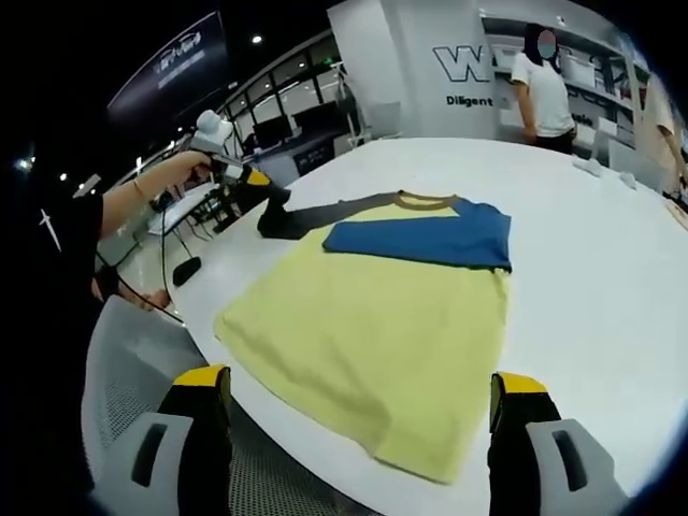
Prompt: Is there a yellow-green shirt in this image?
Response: yes

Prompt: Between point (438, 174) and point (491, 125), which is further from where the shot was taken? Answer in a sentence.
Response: Comparing how far point (491, 125) and point (438, 174) are from the camera, the farther is point (491, 125).

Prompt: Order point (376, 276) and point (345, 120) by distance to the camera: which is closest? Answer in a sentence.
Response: Between point (376, 276) and point (345, 120), the one more in the foreground is point (376, 276).

